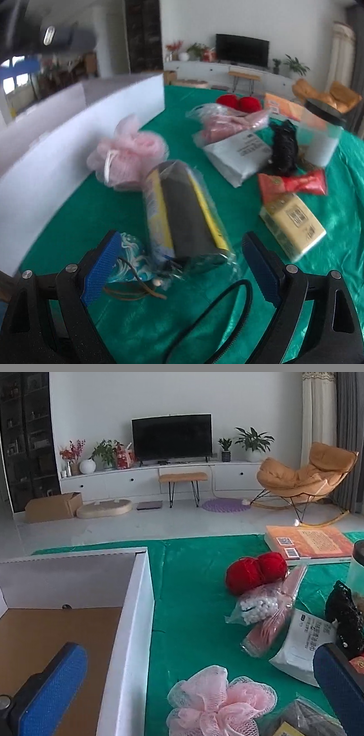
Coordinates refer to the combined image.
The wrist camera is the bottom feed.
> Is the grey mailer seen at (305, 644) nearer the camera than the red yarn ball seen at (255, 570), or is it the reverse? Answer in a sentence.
Looking at the grey mailer seen at (305, 644) and the red yarn ball seen at (255, 570), what sits nearer the lens is the grey mailer.
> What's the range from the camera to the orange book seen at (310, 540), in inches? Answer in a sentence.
The estimated depth of the orange book seen at (310, 540) from the camera is 22.5 inches.
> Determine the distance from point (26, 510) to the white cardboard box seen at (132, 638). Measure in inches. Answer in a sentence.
Point (26, 510) and the white cardboard box seen at (132, 638) are 120.0 inches apart.
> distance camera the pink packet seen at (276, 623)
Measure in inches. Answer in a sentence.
The range from the camera to the pink packet seen at (276, 623) is 12.7 inches.
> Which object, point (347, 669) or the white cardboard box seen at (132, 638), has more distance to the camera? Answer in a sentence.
Given point (347, 669) and the white cardboard box seen at (132, 638), the farther one from the lens is the white cardboard box seen at (132, 638).
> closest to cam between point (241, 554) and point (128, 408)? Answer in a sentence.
Between point (128, 408) and point (241, 554), the nearer to the camera turns out to be point (241, 554).
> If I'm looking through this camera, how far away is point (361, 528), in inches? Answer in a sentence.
From where the picture was taken, point (361, 528) is about 76.4 inches away.
